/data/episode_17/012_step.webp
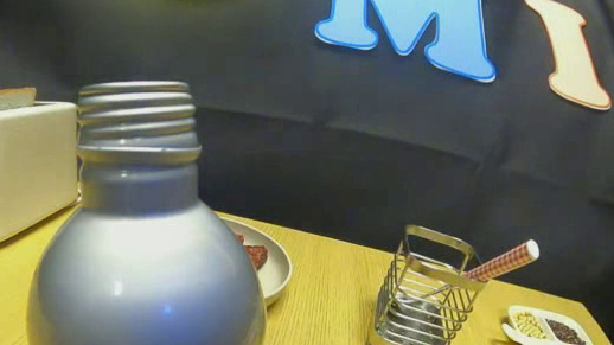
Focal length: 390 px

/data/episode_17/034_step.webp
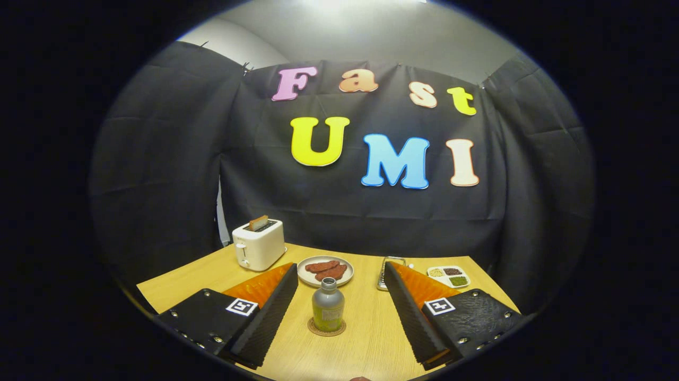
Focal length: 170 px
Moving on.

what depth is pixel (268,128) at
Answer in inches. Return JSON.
{"result_in": 35.0}
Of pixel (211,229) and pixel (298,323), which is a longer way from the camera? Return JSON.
{"result": "pixel (211,229)"}
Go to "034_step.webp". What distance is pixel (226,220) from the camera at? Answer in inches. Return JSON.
{"result_in": 39.8}
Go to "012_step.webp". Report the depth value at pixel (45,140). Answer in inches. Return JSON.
{"result_in": 15.6}
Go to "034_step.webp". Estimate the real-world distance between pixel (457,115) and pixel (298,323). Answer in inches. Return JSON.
{"result_in": 44.6}
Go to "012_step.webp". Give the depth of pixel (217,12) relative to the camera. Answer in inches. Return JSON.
{"result_in": 24.0}
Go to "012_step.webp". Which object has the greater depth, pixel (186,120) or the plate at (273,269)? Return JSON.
{"result": "plate at (273,269)"}
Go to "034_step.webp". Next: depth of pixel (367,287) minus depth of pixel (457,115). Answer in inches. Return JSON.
{"result_in": -8.4}
